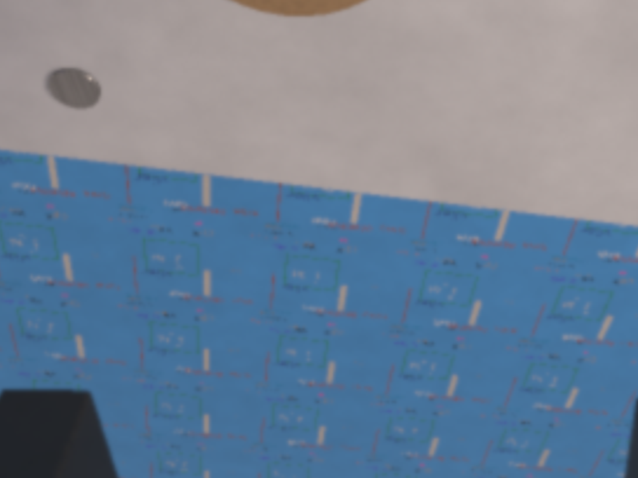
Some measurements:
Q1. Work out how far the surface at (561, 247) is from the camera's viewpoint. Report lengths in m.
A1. 1.48 meters or so.

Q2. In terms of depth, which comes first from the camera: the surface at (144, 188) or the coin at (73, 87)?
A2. The coin at (73, 87) is closest.

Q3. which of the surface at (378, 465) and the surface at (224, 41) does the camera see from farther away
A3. My answer is the surface at (378, 465).

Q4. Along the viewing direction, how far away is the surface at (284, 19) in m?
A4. Roughly 0.41 meters.

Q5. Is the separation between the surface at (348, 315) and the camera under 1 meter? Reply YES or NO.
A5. NO

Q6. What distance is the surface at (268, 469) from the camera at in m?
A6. 2.04 meters or so.

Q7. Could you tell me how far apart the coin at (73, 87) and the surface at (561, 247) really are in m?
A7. Somewhere around 1.13 meters.

